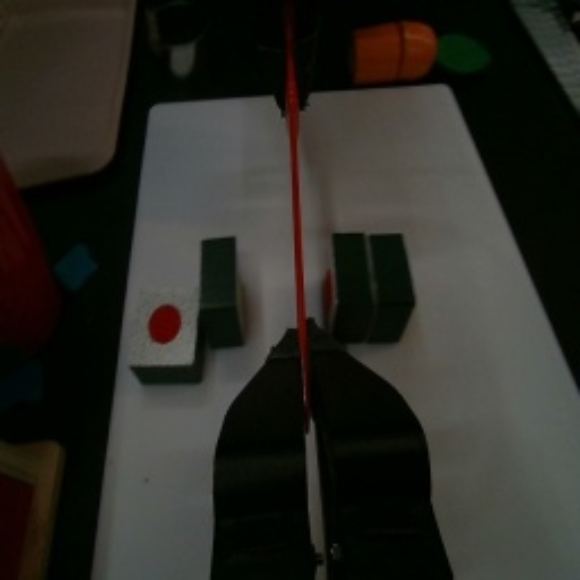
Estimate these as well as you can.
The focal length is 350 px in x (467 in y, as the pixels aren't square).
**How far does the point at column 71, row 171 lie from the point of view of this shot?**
About 25.3 cm.

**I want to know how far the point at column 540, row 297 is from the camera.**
It's roughly 21.5 cm from the lens.

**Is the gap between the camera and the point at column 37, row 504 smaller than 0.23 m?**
Yep.

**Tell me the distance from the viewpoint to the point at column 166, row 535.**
Maybe 16.2 cm.

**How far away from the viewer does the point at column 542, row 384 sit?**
I'd say 19.2 cm.

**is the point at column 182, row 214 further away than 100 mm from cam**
Yep.

